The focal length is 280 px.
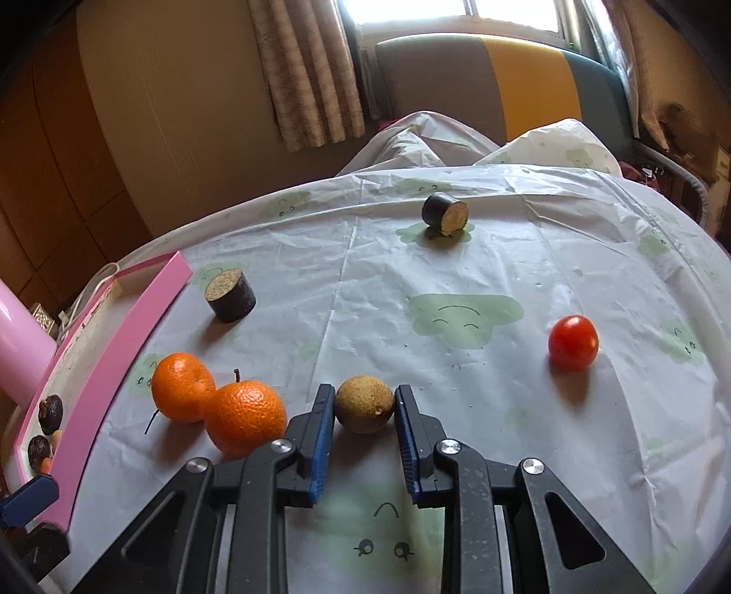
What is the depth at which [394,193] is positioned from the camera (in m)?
0.282

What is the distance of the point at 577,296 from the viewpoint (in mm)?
147

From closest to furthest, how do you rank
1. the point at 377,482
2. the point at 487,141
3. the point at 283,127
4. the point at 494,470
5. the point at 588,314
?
the point at 494,470, the point at 377,482, the point at 588,314, the point at 487,141, the point at 283,127

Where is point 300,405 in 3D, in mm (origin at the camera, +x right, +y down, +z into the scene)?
(-32, 45, 138)

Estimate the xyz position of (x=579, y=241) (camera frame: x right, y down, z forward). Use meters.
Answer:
(0.186, -0.067, 0.183)

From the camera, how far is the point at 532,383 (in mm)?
117

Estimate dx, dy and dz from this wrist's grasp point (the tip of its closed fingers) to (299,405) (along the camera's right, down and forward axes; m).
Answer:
(-0.034, 0.008, 0.009)

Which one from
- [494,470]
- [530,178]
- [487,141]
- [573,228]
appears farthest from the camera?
[487,141]

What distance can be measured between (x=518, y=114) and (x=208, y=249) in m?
1.037

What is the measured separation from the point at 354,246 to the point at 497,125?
2.987 ft

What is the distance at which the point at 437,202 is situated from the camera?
20.8cm

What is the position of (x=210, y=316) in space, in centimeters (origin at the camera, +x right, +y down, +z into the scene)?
(-12.7, -0.2, 20.9)

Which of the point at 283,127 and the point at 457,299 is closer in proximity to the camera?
the point at 457,299

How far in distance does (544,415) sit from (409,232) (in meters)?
0.180

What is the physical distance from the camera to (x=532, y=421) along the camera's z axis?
10.4 cm

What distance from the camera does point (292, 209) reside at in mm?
309

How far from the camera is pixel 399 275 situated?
0.643 feet

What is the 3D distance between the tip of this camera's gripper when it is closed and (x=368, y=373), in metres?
0.018

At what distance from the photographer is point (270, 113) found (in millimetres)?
884

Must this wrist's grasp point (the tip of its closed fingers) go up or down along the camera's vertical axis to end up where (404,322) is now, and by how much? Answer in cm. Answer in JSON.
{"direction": "up", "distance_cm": 3.4}

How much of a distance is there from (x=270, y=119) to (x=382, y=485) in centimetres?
126.5

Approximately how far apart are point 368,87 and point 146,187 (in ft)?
4.167

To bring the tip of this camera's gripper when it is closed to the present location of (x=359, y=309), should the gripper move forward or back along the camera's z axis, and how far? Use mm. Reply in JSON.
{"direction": "forward", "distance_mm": 50}

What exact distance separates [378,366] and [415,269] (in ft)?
0.275

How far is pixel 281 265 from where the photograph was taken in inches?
9.32
